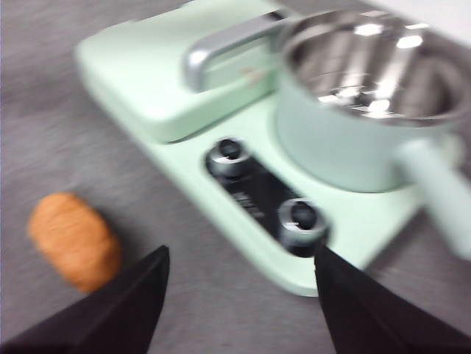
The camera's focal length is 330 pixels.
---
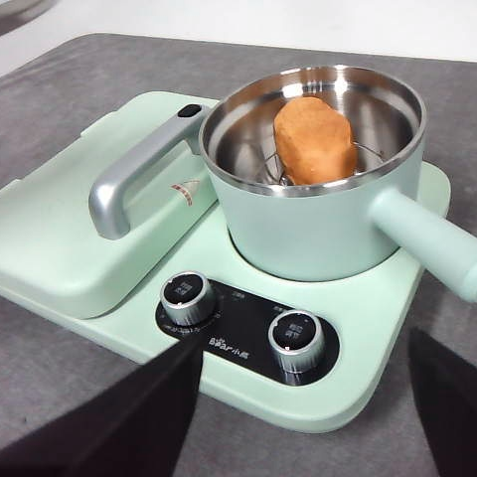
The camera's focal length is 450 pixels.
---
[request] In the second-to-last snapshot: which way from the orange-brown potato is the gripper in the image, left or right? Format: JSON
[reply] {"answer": "right"}
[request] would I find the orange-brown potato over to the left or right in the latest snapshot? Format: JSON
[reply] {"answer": "right"}
